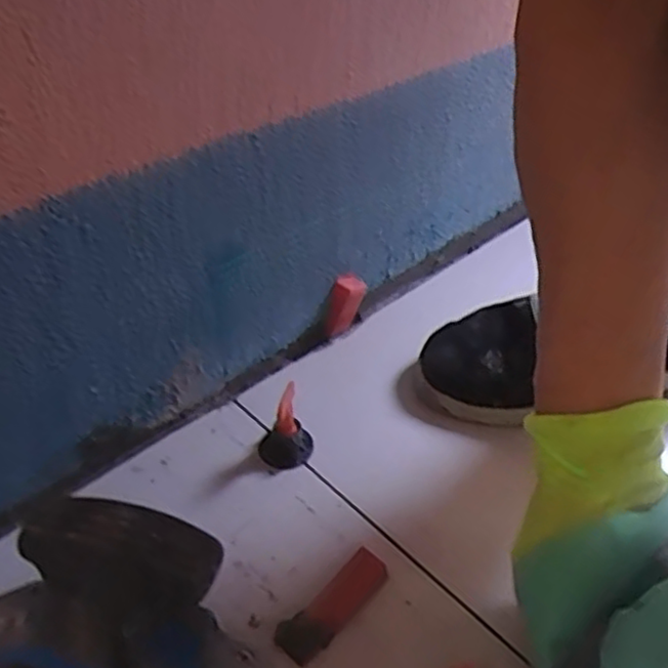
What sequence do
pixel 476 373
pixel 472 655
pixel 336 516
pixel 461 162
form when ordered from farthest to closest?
pixel 461 162
pixel 476 373
pixel 336 516
pixel 472 655

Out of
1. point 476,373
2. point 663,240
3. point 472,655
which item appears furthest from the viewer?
point 476,373

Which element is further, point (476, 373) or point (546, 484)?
point (476, 373)

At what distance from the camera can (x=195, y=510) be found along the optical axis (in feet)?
1.337

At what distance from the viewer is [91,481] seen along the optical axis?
0.424 metres

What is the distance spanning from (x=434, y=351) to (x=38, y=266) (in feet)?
0.899

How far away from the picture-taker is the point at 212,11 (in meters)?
0.328

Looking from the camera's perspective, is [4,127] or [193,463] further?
[193,463]

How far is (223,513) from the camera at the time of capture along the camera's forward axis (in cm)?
40.9

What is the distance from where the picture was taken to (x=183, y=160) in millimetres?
359

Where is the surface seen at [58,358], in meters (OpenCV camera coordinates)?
(-0.142, 0.012, 0.359)

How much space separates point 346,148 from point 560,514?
0.850 ft

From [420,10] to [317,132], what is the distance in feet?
0.337

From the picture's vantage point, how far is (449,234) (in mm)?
595

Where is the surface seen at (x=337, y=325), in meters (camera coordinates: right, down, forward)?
(0.003, -0.007, 0.529)

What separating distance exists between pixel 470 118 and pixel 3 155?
35.0 centimetres

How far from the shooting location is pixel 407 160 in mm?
498

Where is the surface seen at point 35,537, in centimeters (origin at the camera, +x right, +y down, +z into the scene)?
(-11.2, 7.6, 26.2)

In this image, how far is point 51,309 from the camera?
1.124 feet

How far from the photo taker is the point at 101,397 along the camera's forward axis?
39.7 cm

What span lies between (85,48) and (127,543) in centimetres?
20.3

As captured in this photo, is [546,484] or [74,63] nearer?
[74,63]

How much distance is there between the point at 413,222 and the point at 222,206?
0.200m
